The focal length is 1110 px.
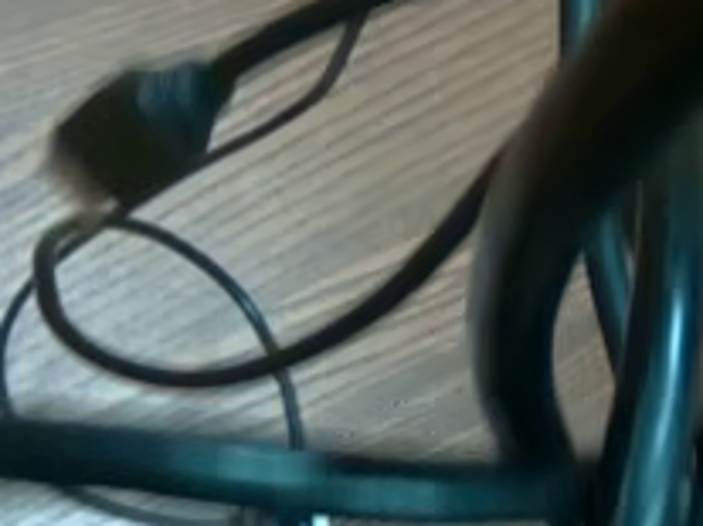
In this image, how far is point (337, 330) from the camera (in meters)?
0.507

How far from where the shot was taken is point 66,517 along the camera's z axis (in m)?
0.454

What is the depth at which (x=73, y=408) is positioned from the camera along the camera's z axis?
1.540 ft

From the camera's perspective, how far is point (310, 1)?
563mm

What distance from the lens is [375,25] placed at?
1.865ft

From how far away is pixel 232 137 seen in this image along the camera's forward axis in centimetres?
52.8

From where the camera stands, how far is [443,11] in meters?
0.582

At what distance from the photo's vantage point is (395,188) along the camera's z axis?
1.771 ft

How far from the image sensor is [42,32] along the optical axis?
52.3cm
